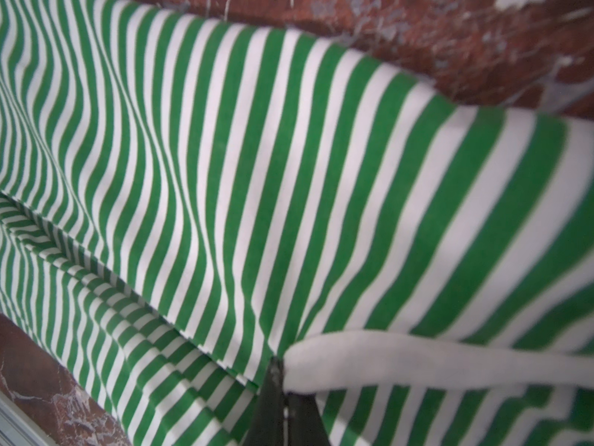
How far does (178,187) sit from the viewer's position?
0.318 feet

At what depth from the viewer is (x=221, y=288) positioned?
10.4cm

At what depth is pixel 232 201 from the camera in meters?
0.089

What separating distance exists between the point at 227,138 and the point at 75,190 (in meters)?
0.089

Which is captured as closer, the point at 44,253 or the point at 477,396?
the point at 477,396

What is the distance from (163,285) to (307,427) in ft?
0.276

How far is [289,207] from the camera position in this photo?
0.085 meters

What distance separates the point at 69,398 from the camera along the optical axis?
0.542 ft

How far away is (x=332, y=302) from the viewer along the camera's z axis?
8.8cm

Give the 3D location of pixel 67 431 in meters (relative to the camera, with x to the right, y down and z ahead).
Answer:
(-0.171, 0.145, 0.175)

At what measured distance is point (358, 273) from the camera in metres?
0.083

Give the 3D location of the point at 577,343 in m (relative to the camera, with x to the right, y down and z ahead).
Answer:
(0.074, 0.030, 0.070)

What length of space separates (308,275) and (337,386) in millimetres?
36

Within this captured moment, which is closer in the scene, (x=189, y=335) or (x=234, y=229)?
(x=234, y=229)

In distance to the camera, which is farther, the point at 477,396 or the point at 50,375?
the point at 50,375

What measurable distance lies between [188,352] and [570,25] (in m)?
0.160

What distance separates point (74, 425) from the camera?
0.558 feet
